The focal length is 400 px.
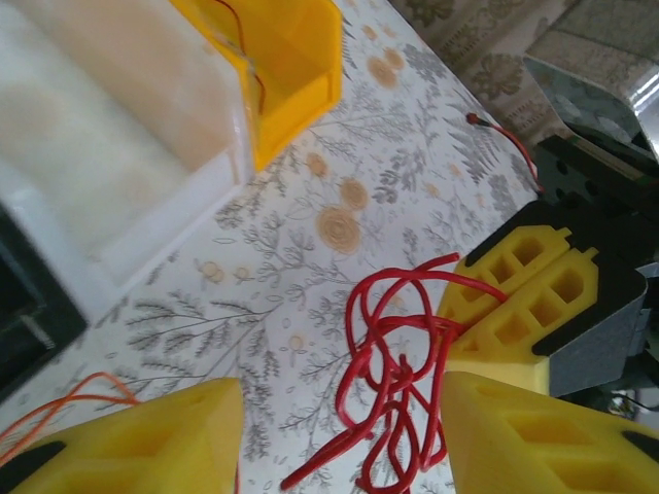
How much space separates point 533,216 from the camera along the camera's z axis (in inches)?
5.96

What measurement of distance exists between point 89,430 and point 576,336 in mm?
129

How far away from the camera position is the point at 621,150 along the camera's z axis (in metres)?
0.13

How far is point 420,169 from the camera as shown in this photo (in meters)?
0.40

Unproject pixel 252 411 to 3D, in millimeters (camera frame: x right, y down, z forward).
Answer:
(-44, 90, 220)

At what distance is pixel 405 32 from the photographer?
1.621 feet

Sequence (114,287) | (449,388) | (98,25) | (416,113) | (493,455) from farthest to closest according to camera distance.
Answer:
(416,113) → (98,25) → (114,287) → (449,388) → (493,455)

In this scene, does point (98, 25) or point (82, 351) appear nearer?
point (82, 351)

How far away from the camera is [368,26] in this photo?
0.45 m

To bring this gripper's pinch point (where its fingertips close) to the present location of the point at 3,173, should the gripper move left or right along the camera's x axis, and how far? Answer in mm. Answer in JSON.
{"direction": "left", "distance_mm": 106}

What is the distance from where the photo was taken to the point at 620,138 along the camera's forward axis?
0.12m

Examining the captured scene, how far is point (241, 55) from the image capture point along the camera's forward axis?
203mm

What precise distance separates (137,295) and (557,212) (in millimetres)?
199

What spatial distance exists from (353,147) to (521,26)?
33.1 centimetres

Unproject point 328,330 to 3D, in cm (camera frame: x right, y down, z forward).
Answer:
(-0.3, 5.5, 26.8)

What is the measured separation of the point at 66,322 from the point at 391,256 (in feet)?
0.76

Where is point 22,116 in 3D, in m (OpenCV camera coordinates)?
(-0.163, -0.069, 0.209)

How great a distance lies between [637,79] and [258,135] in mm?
183

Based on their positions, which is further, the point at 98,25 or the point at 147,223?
the point at 98,25

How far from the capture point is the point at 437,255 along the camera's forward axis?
0.36m

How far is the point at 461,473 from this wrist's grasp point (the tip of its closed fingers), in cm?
3.0

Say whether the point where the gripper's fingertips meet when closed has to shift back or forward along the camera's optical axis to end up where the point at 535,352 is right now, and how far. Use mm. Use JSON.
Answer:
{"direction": "forward", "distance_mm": 35}

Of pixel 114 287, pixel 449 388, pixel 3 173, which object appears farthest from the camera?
pixel 114 287

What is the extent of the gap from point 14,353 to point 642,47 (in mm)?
208

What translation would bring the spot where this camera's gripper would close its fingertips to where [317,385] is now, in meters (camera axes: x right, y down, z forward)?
(-0.011, 0.051, 0.155)

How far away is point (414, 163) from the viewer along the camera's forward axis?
0.40 meters

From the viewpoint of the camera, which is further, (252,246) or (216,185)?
(252,246)
